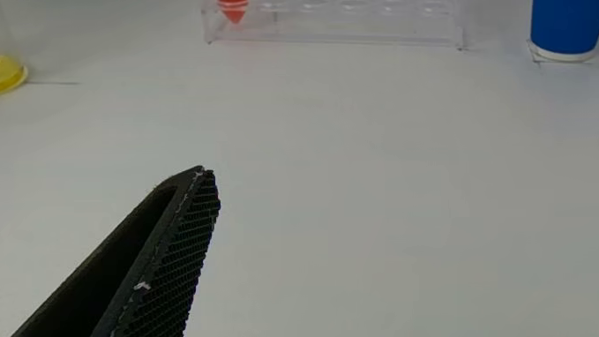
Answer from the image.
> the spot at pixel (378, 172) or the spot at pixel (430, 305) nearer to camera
The spot at pixel (430, 305)
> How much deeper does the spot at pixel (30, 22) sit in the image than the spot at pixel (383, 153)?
23.1 cm
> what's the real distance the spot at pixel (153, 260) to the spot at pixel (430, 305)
20.2 cm
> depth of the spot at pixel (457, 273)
28.9 cm
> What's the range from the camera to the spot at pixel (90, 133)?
43.1 cm
